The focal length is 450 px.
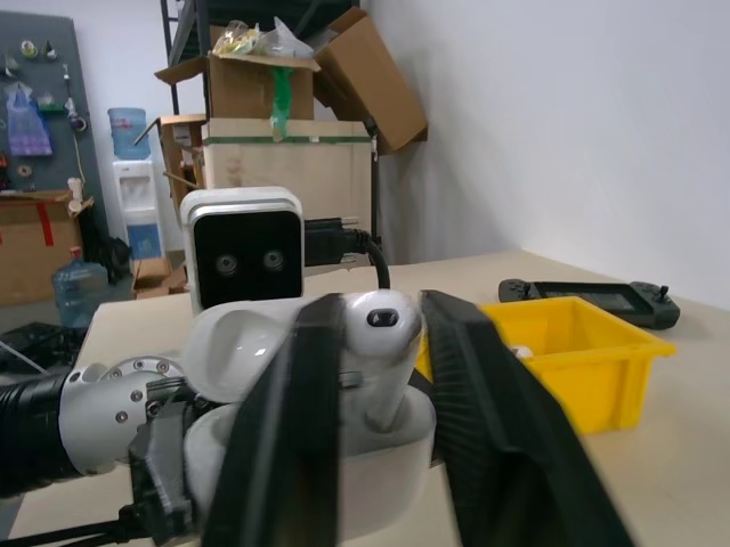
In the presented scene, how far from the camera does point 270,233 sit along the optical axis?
173 millimetres

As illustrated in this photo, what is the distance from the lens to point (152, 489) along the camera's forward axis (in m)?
0.10

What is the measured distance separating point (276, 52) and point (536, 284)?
0.78 metres

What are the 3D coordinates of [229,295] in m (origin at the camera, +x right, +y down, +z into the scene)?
(-0.050, 0.009, 0.176)

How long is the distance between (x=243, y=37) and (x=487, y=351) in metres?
1.13

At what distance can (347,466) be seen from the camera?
3.38 inches

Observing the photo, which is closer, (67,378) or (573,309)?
(67,378)

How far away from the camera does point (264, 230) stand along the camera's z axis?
0.562 feet

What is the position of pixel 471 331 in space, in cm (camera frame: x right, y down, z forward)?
(1.9, 1.0, 7.6)

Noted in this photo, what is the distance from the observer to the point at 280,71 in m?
1.02

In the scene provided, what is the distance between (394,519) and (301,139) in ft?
3.37

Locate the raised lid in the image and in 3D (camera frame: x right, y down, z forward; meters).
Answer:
[235, 335], at (-0.029, 0.015, 0.105)

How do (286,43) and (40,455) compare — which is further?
(286,43)

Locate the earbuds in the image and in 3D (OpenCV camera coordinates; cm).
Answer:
(379, 325), at (0.4, 1.0, 8.8)

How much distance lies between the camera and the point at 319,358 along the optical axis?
7.0 centimetres

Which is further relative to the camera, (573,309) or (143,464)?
(573,309)

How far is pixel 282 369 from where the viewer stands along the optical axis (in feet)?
0.23

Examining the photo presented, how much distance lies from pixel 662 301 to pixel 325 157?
0.76 m

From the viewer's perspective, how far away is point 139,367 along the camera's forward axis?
9.07 inches
